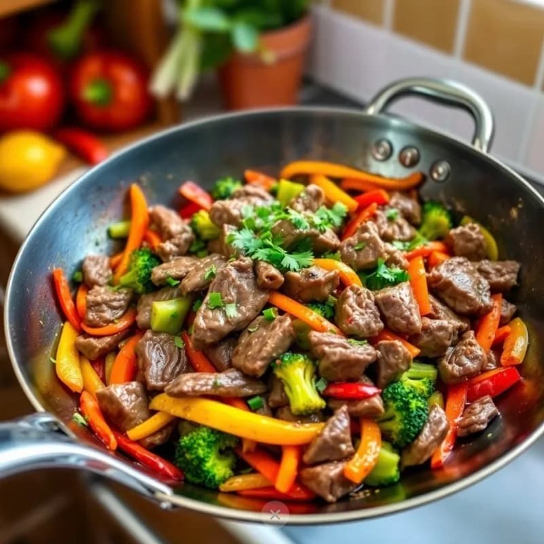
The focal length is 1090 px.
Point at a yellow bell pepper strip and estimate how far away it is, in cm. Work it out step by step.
Pixel: (236, 420)
Edge pixels: (151, 401), (313, 438)
Apparent size = sqrt((313 - 151)**2 + (438 - 401)**2) = 166 px
Actual size ~ 9.8 cm
Distance = focal length * actual size / apparent size = 1090 * 9.8 / 166 = 64.3 cm
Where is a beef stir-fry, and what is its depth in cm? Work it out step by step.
Pixel: (291, 332)
Edge pixels: (60, 345), (522, 321)
Apparent size = sqrt((522 - 60)**2 + (345 - 321)**2) = 463 px
Actual size ~ 29.4 cm
Distance = focal length * actual size / apparent size = 1090 * 29.4 / 463 = 69.2 cm
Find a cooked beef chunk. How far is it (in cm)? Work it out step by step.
Pixel: (215, 385)
Edge pixels: (164, 389), (265, 385)
Apparent size = sqrt((265 - 164)**2 + (389 - 385)**2) = 101 px
Actual size ~ 6.1 cm
Distance = focal length * actual size / apparent size = 1090 * 6.1 / 101 = 65.8 cm
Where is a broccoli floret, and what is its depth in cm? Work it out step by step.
Pixel: (402, 413)
Edge pixels: (402, 381), (402, 447)
Apparent size = 447 - 381 = 66 px
Actual size ~ 3.9 cm
Distance = focal length * actual size / apparent size = 1090 * 3.9 / 66 = 64.4 cm
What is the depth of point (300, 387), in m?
0.65
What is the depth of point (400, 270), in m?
0.72
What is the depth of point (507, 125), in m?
0.92
